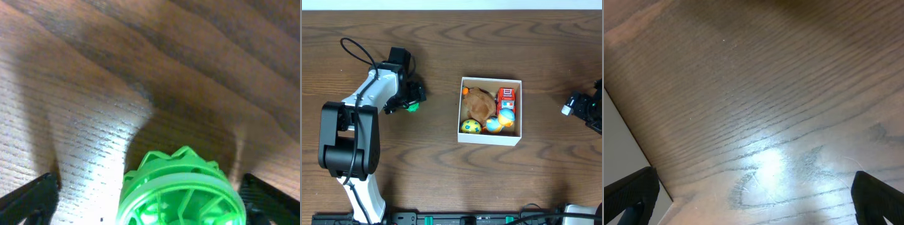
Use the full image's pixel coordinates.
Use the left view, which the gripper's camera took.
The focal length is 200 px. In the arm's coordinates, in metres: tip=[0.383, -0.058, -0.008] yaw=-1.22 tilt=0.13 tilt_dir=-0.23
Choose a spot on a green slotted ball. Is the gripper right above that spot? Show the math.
Green slotted ball: at (181, 191)
Going straight down, the gripper lands at: (143, 184)
Gap right in the picture ≈ 0.012 m
Gap up in the picture ≈ 0.013 m (as if seen from straight overhead; perspective puts the point's pixel below the landing spot)
Picture right, in the arm's axes = (cos(yaw), sin(yaw)) = (cos(-1.22), sin(-1.22)) = (0.344, -0.939)
Picture up, in the arm's axes = (-sin(yaw), cos(yaw)) = (0.939, 0.344)
Move = gap right × picture right + gap up × picture up = 0.012 × (0.344, -0.939) + 0.013 × (0.939, 0.344) = (0.016, -0.007) m
New position = tip + move = (0.383, -0.058) + (0.016, -0.007) = (0.399, -0.065) m
Length of the move = √(0.016² + (-0.007)²) = 0.017 m
Lined up (within 0.02 m)? 0.017 < 0.02, so yes
